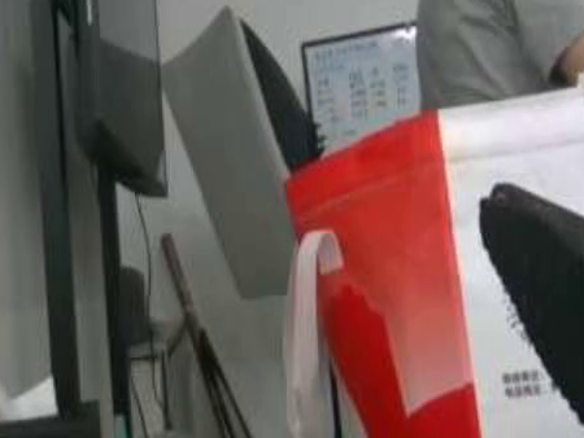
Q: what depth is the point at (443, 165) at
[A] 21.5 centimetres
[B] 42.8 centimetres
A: [B] 42.8 centimetres
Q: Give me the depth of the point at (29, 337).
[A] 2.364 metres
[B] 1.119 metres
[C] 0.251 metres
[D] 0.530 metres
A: [B] 1.119 metres
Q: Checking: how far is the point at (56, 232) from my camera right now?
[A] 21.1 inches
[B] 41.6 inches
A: [B] 41.6 inches
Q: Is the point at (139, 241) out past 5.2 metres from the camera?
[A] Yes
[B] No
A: [B] No
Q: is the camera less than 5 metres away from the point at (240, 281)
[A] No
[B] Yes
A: [B] Yes
